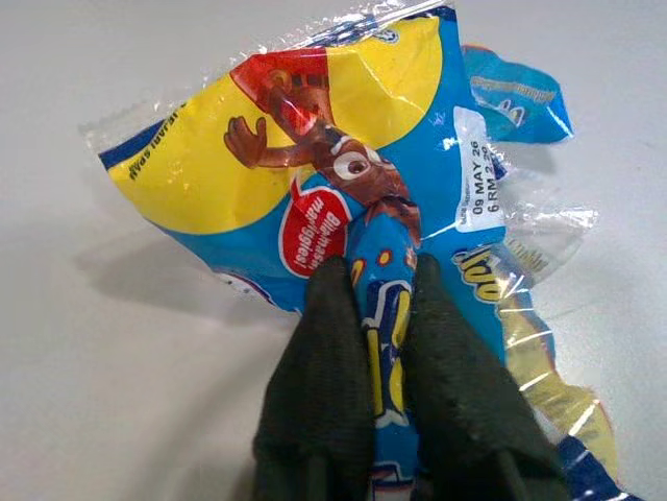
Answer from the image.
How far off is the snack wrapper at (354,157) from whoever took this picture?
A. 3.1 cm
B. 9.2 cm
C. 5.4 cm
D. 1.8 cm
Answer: B. 9.2 cm
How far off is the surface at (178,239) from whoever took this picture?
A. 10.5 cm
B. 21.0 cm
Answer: A. 10.5 cm
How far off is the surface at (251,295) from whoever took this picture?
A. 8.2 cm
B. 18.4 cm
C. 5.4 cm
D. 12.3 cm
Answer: D. 12.3 cm
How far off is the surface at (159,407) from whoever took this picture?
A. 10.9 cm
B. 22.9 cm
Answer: A. 10.9 cm
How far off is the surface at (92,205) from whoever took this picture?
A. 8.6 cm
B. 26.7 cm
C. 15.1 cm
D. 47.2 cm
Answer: C. 15.1 cm
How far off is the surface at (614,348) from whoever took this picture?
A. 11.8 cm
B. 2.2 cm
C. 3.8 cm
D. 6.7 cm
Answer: A. 11.8 cm
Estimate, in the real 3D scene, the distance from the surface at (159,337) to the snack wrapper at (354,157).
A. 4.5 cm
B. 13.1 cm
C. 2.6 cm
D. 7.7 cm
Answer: D. 7.7 cm
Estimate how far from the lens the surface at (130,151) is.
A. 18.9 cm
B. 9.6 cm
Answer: B. 9.6 cm
